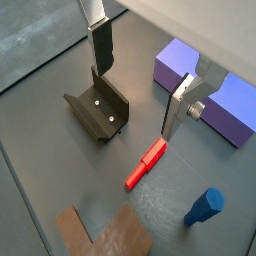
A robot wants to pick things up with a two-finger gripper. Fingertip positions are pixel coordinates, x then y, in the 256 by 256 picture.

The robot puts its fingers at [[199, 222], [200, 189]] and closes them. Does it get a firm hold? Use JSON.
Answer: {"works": true}

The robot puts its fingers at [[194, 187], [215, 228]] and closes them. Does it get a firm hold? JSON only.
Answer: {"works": true}

